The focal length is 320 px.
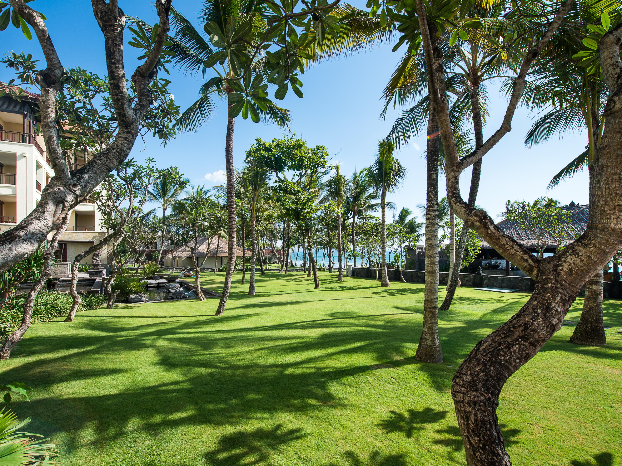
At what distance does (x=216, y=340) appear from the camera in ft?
22.5

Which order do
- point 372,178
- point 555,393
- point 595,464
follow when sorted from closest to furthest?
point 595,464 → point 555,393 → point 372,178

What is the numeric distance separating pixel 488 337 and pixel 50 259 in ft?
24.6

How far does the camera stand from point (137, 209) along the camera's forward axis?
10296 millimetres

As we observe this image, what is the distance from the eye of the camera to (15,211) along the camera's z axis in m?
20.0

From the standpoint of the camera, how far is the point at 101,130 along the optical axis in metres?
7.48

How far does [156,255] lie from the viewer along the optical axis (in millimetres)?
36489

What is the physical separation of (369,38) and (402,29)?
6.25m

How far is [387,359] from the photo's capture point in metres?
5.71

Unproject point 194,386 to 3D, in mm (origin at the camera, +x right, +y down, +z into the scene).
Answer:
(-1654, 2168, 4427)

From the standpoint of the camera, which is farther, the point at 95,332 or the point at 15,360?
the point at 95,332

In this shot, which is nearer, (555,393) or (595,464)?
(595,464)

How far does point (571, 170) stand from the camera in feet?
53.2

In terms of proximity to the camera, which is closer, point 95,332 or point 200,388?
point 200,388

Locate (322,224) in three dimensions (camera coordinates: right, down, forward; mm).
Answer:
(825, -678, 25197)

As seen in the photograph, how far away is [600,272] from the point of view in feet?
22.7

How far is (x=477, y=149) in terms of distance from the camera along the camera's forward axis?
155 inches

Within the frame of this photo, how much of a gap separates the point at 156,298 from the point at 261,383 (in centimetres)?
1266

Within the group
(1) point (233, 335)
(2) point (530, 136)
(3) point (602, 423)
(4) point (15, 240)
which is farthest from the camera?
(2) point (530, 136)

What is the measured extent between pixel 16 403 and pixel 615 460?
635 cm

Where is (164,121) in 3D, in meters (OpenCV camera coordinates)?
(-2.81, -2.12, 5.98)

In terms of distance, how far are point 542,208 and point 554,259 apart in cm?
1581

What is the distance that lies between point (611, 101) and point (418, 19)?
6.32ft
